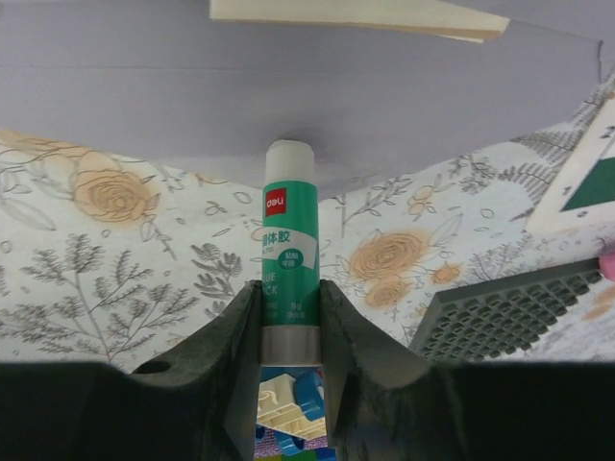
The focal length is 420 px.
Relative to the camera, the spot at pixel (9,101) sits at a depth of 11.5 cm.
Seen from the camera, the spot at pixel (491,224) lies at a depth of 23.1 cm.
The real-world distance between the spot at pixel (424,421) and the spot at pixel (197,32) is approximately 11.4 cm.
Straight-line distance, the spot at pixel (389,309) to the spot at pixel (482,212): 9.5 cm.
